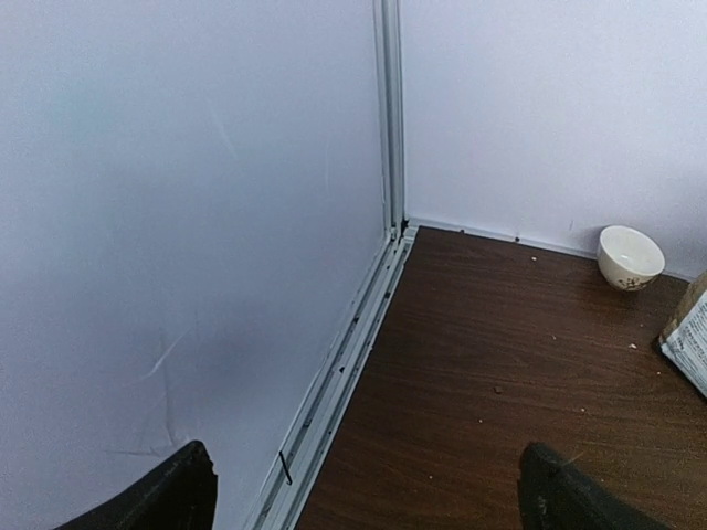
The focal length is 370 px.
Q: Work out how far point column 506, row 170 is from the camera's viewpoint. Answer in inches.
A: 21.5 in.
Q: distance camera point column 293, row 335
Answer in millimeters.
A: 387 mm.
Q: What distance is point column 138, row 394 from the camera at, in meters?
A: 0.196 m.
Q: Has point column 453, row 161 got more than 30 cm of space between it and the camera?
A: Yep.
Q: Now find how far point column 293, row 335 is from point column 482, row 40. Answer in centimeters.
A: 45.9 cm.
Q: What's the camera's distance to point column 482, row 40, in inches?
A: 16.8 in.
